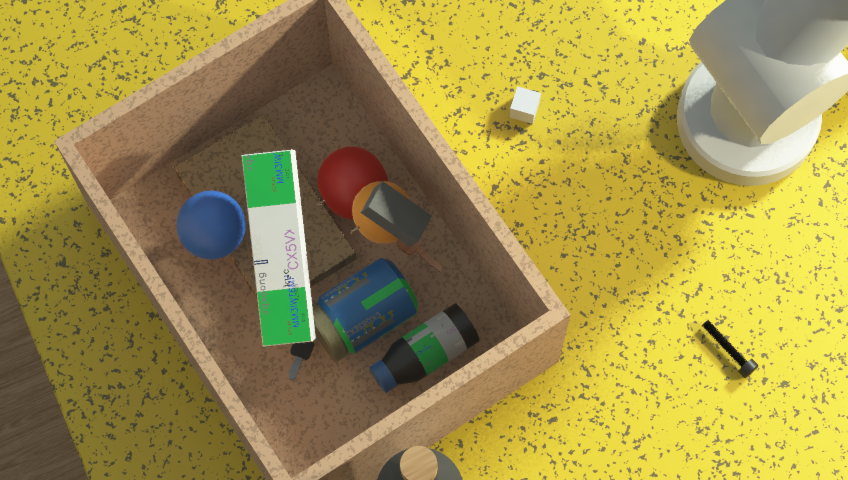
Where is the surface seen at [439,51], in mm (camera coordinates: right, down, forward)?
(16, -194, 1975)

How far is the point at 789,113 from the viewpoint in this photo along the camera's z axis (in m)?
1.757

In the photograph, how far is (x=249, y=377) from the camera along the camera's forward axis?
1.867 meters

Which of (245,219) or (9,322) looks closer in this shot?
(245,219)

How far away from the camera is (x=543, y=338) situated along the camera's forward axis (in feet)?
5.676

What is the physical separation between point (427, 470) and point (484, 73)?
562mm

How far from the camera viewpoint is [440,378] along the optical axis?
6.120ft

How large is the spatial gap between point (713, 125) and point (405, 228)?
1.132 feet

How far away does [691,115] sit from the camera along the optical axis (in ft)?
6.280

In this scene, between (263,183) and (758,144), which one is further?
(758,144)

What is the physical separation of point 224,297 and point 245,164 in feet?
0.561

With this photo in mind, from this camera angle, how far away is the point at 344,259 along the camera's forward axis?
6.172 ft

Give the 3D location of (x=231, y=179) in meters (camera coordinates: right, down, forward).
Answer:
(-0.191, -0.060, 1.907)

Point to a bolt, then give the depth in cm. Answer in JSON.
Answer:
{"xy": [730, 349], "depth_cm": 186.3}

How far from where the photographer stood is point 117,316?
1890 mm

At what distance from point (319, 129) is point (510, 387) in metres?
0.334

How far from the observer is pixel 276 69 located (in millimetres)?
1894
